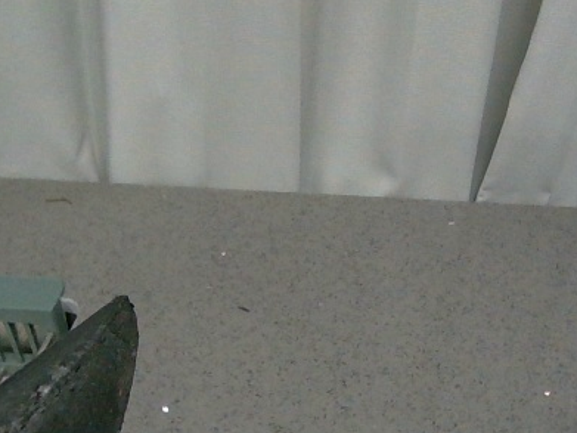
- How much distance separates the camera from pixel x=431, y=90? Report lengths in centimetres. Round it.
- 56 cm
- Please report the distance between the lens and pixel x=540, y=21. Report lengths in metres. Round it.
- 0.51 m
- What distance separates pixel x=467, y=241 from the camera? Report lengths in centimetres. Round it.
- 58 cm
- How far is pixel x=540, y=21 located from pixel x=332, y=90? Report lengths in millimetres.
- 201 mm
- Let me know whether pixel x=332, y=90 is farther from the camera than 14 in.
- Yes
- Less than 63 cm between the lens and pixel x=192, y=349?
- Yes
